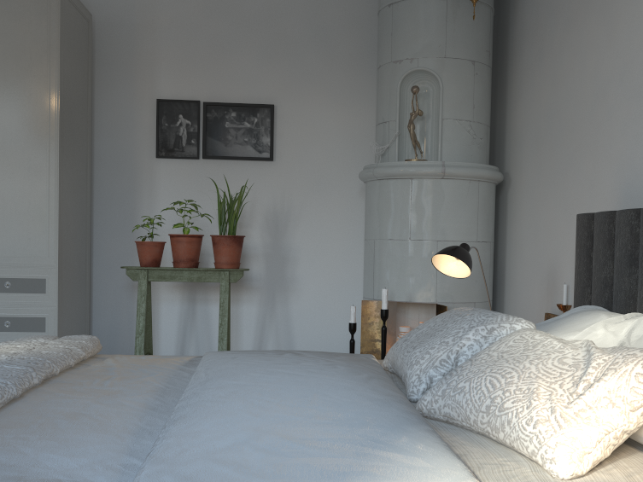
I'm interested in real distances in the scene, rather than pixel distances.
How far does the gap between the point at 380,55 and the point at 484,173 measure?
0.87 m

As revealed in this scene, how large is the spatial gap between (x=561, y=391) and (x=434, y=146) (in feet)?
8.75

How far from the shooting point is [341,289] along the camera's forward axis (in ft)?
15.0

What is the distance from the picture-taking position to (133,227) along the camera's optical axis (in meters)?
4.50

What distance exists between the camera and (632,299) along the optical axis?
2.26 m

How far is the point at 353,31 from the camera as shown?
4566 millimetres

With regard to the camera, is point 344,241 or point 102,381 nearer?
point 102,381

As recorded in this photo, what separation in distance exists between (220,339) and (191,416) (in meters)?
2.53

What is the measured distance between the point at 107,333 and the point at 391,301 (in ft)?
5.74

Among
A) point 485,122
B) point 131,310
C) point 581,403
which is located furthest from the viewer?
point 131,310

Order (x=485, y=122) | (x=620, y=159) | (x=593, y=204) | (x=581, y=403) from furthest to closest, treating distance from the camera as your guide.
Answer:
(x=485, y=122), (x=593, y=204), (x=620, y=159), (x=581, y=403)

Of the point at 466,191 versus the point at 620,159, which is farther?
the point at 466,191

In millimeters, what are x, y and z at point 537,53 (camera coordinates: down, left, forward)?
(-914, -1053, 3699)

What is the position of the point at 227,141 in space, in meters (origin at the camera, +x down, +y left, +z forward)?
(-0.59, 0.55, 4.51)

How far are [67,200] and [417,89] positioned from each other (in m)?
1.87

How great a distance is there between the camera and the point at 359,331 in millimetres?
4566

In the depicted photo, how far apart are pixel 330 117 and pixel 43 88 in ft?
5.31

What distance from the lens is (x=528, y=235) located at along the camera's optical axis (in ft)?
12.3

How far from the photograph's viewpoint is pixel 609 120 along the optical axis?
285cm

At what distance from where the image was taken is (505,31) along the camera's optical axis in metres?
4.25

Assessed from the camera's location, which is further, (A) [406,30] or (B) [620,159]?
(A) [406,30]

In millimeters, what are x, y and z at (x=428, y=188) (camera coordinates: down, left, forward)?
(-266, -537, 3807)

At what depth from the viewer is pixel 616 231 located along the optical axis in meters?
2.39
